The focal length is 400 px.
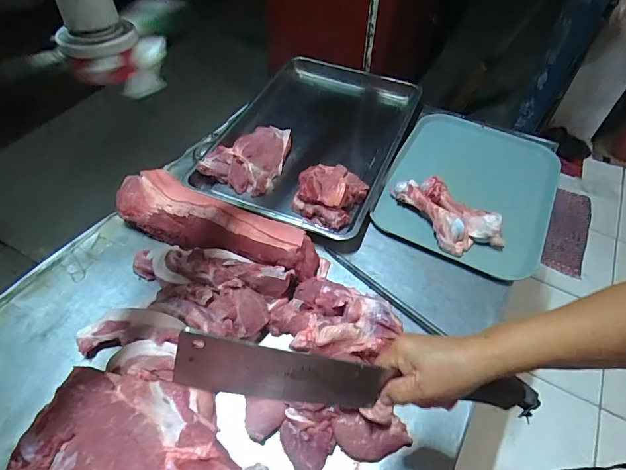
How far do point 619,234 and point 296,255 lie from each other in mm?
1741

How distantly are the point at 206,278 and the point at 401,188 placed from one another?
43.5cm

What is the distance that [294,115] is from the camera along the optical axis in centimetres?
100.4

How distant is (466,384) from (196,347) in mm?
262

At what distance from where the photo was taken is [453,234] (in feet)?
2.466

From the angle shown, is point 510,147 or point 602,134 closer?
point 510,147

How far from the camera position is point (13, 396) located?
597 mm

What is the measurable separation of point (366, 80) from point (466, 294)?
67.7cm

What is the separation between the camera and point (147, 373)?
1.858 ft

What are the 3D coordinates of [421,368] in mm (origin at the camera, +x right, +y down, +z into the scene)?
(106, 131, 389)

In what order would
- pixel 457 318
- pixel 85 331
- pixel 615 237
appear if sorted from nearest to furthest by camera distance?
pixel 85 331
pixel 457 318
pixel 615 237

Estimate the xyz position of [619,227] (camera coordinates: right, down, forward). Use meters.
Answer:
(1.367, -0.034, 1.767)

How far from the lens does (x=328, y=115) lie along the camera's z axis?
1.139 metres

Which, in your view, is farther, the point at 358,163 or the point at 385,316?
the point at 358,163

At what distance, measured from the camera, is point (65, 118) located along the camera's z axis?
6.469 feet

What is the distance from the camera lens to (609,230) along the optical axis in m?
1.757

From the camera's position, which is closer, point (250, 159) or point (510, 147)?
point (250, 159)

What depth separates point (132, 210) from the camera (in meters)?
0.758

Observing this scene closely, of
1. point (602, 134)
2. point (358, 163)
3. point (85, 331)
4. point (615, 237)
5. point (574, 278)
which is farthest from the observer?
point (602, 134)

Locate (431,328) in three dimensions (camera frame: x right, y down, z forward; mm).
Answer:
(205, 162, 688)

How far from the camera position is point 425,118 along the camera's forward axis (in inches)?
40.47

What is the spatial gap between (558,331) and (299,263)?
1.354ft

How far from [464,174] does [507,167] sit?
0.103m
